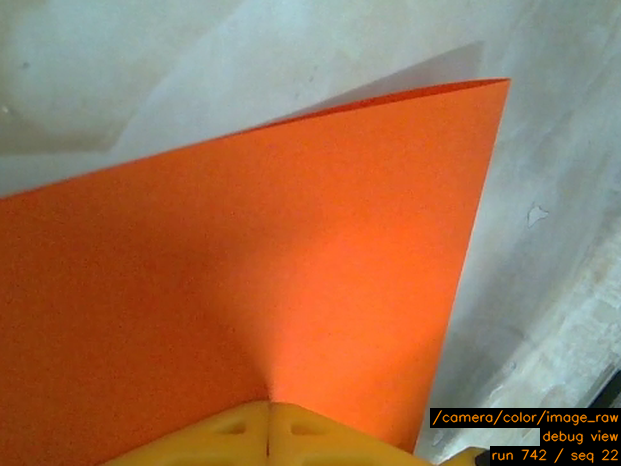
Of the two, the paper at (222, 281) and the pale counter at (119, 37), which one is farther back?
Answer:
the paper
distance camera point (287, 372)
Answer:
9.1 cm
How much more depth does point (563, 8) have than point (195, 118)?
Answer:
6.0 cm
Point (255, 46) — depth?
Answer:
6.3 cm
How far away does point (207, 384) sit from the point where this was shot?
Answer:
7.8 cm
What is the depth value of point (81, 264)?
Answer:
5.5 cm
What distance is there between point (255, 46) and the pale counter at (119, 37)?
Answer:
1.8 cm
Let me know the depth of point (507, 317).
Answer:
17.5 cm
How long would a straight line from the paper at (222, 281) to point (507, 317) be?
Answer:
13.1 cm
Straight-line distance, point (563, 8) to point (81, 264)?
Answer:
11.9 cm
